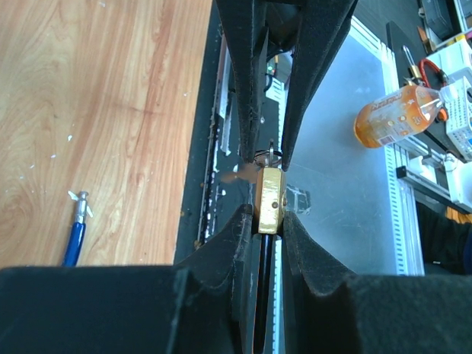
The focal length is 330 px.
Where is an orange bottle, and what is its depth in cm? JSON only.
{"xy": [399, 116], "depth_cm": 64.7}
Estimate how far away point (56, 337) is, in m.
0.030
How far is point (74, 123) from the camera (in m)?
0.353
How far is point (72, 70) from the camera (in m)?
0.367
